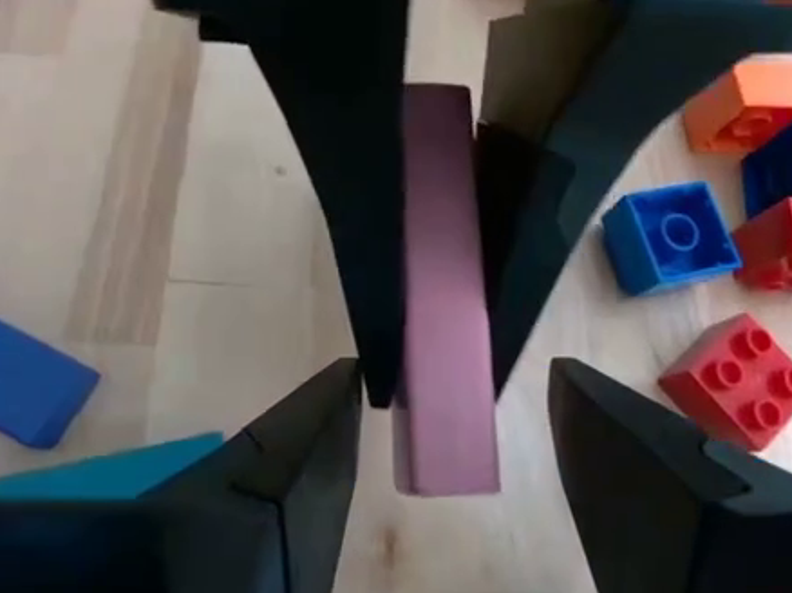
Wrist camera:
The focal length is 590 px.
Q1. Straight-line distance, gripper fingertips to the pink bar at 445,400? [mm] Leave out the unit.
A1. 15

